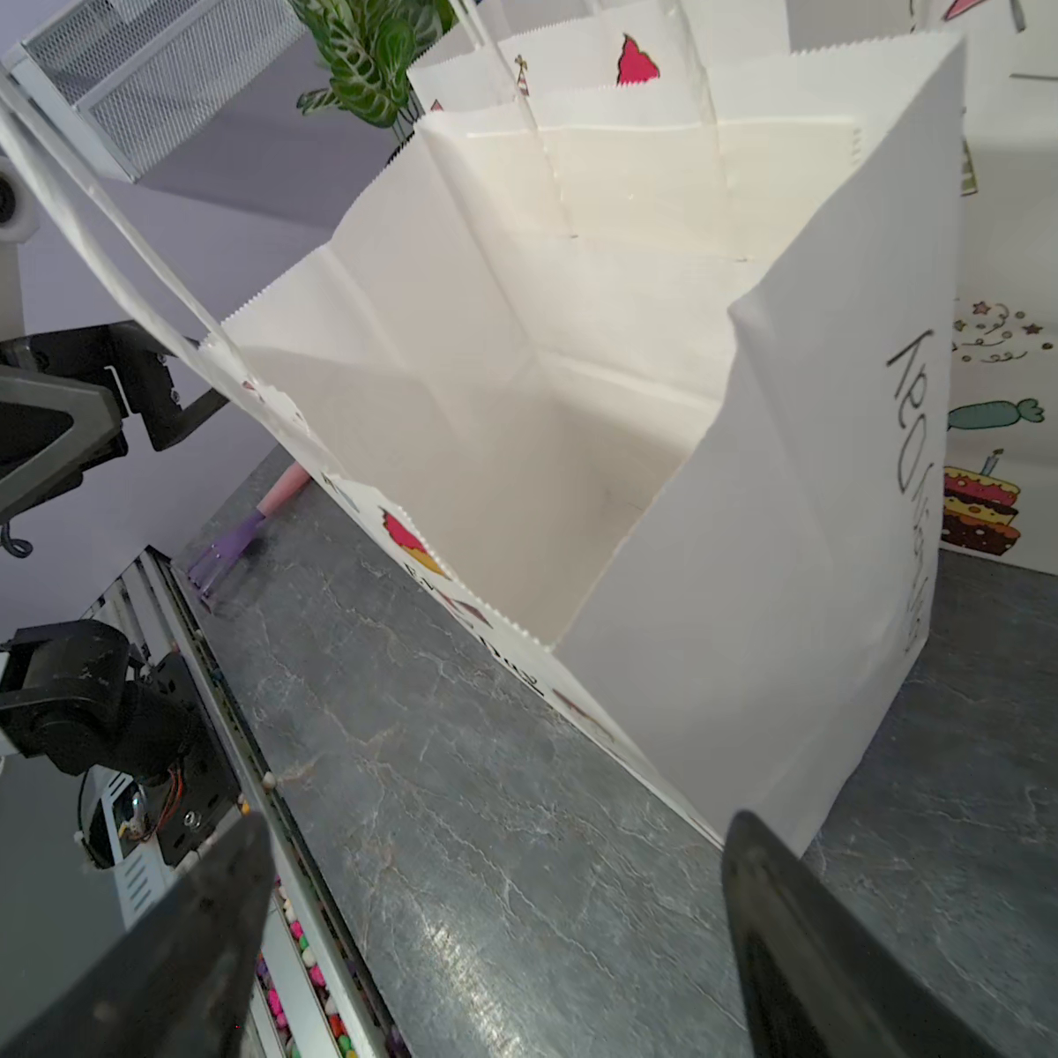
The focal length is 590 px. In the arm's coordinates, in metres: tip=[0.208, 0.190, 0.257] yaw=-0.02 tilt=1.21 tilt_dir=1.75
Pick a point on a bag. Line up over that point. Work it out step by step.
Bag: at (601, 358)
Going straight down, the gripper lands at: (746, 979)
Offset right in the picture ≈ 0.014 m (measured in the arm's xy plane; from this camera angle, the point appears left of the landing spot)
Offset up in the picture ≈ 0.216 m
Picture right, in the arm's axes = (cos(yaw), sin(yaw)) = (cos(-0.02), sin(-0.02)) = (1.000, -0.020)
Picture up, in the arm's axes = (-sin(yaw), cos(yaw)) = (0.020, 1.000)
Move = offset right · picture right + offset up · picture up = 0.014 · (1.000, -0.020) + 0.216 · (0.020, 1.000) = (0.018, 0.216) m
New position = tip + move = (0.208, 0.190) + (0.018, 0.216) = (0.226, 0.406) m
Length of the move = √(0.018² + 0.216²) = 0.217 m
Lined up before moving (within 0.02 m)? 0.217 ≥ 0.02, so no
